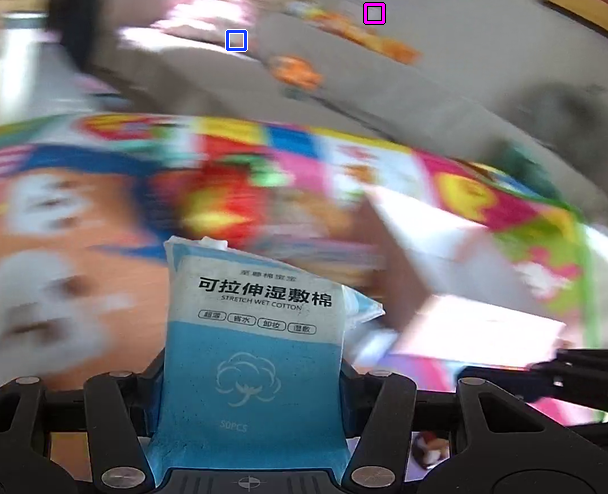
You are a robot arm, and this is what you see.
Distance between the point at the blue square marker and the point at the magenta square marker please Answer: 0.7 metres
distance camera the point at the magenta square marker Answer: 1.7 metres
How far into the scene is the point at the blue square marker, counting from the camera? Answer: 1.8 metres
